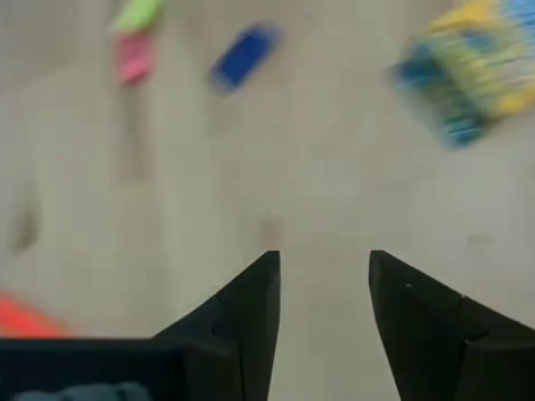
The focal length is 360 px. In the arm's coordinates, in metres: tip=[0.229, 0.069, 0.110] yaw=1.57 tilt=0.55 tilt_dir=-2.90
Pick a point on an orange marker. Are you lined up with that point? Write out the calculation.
Orange marker: at (13, 319)
Where the gripper would land: (335, 264)
Gap right in the image ~ -0.221 m
Gap up in the image ~ -0.038 m
Image right, in the arm's axes = (cos(yaw), sin(yaw)) = (cos(1.57), sin(1.57)) = (0.001, 1.000)
Image up, in the arm's axes = (-sin(yaw), cos(yaw)) = (-1.000, 0.001)
Move = gap right * image right + gap up * image up = -0.221 * (0.001, 1.000) + (-0.038) * (-1.000, 0.001) = (0.038, -0.221) m
Goal = tip + move = (0.229, 0.069) + (0.038, -0.221) = (0.267, -0.152) m
Distance to move = sqrt(0.038**2 + (-0.221)**2) = 0.224 m
Lined up (within 0.02 m)? 0.224 >= 0.02, so no
